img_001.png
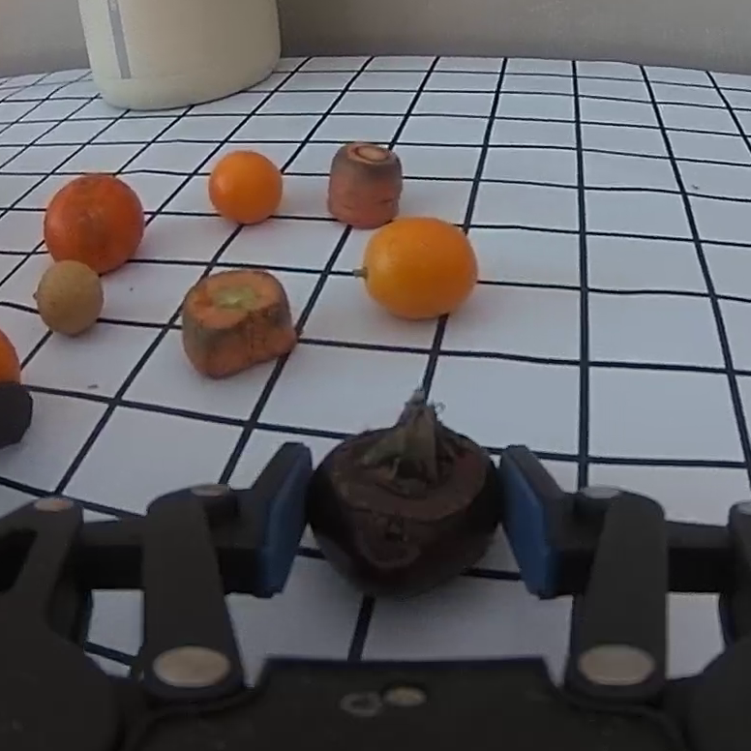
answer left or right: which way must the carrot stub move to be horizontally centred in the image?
right
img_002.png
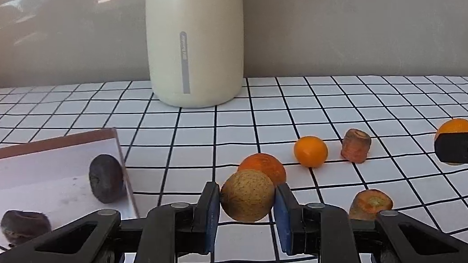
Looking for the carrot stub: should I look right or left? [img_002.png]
right
